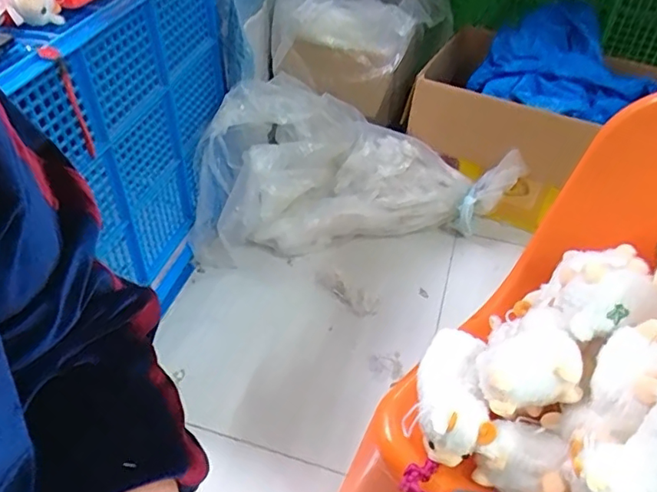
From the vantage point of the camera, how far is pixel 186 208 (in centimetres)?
103.0

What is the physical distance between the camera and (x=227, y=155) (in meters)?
1.02

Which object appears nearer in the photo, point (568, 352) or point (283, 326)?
point (568, 352)

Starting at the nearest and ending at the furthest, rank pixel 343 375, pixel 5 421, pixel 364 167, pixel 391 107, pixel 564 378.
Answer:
1. pixel 5 421
2. pixel 564 378
3. pixel 343 375
4. pixel 364 167
5. pixel 391 107

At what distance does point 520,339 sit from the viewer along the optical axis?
0.49 metres

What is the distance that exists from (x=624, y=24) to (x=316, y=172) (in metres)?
0.70

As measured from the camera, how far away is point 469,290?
1.11 meters

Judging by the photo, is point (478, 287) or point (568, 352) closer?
point (568, 352)

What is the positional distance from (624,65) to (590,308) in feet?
3.27

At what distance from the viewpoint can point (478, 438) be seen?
0.46 metres

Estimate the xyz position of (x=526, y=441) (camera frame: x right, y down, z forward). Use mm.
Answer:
(170, 168, 476)

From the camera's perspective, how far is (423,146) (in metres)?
1.05

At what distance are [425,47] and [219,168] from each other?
1.760 ft

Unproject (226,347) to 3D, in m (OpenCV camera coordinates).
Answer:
(-0.199, 0.197, 1.061)

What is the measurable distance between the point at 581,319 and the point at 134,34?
26.94 inches

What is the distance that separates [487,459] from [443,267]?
667mm

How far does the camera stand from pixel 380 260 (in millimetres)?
1126

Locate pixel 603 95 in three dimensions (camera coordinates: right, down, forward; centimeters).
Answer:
(53.3, -29.3, 108.0)

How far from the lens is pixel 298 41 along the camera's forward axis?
1155 millimetres

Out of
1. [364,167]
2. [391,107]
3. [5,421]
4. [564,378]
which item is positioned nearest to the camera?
[5,421]

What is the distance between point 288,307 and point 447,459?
0.60 metres

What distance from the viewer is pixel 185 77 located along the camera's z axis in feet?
3.04

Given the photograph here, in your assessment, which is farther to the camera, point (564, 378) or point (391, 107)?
point (391, 107)
